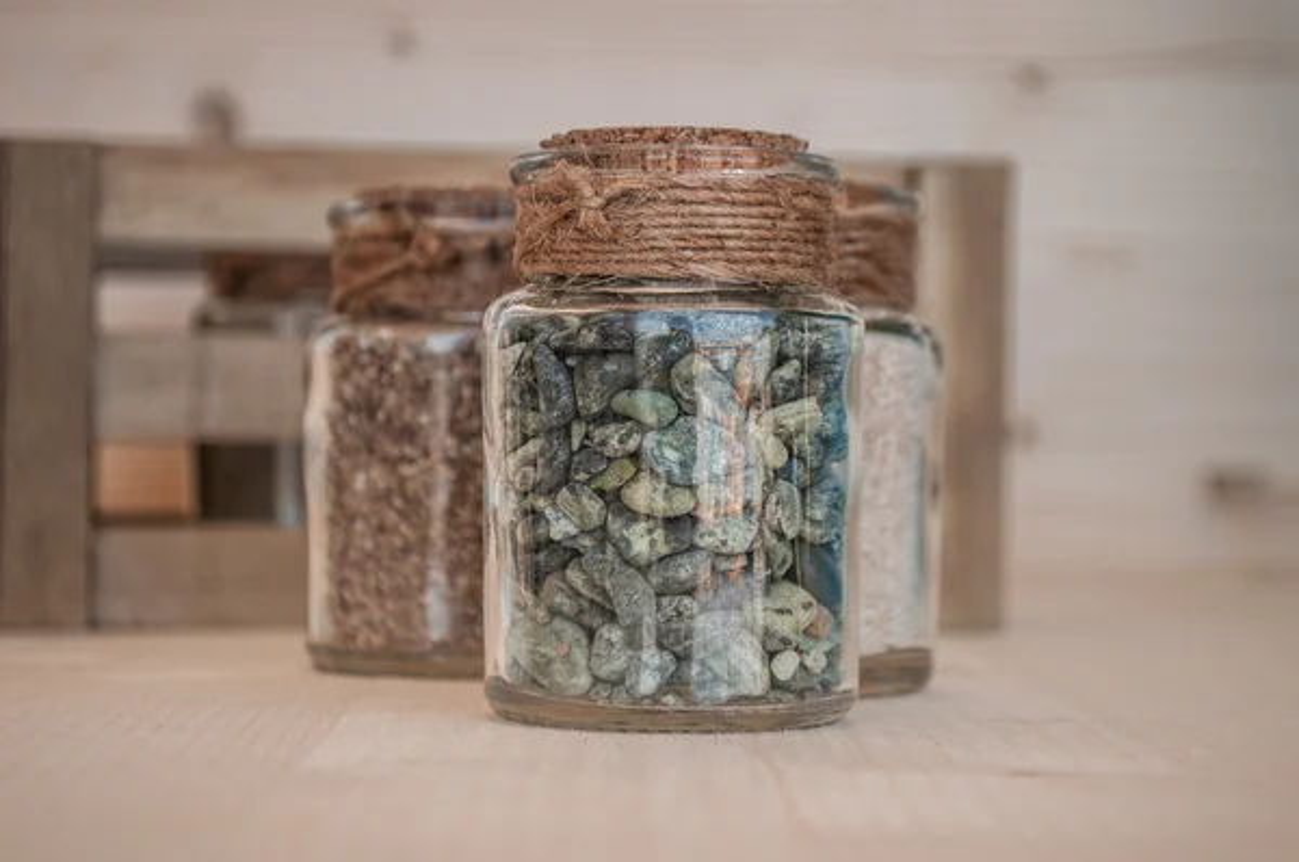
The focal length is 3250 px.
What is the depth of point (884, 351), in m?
0.68
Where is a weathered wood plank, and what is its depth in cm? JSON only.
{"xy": [968, 380], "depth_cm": 83.8}
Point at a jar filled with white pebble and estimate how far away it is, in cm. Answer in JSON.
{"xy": [893, 436], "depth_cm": 68.4}
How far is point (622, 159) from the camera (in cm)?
60.7
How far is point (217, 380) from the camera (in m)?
0.82
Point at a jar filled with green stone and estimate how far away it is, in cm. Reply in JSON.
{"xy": [670, 440], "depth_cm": 59.4}
